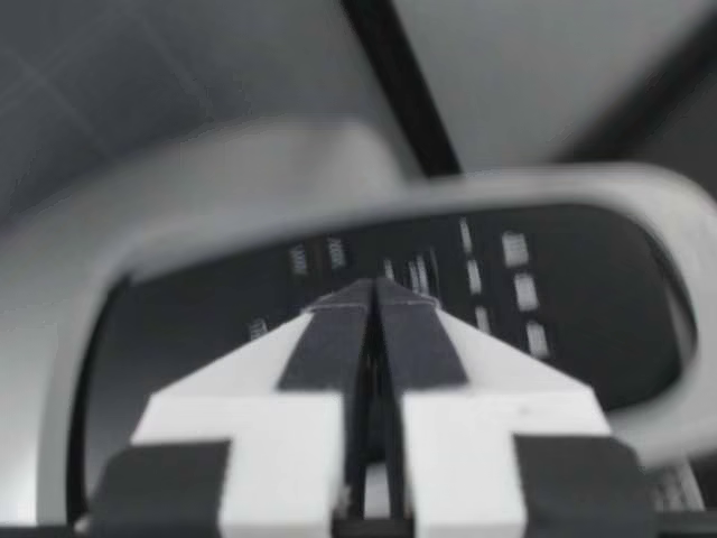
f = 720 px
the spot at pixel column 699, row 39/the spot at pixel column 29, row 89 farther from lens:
The spot at pixel column 699, row 39
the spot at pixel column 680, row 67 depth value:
56.4 centimeters
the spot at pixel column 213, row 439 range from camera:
6.1 centimeters
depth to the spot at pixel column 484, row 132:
49.4 centimeters
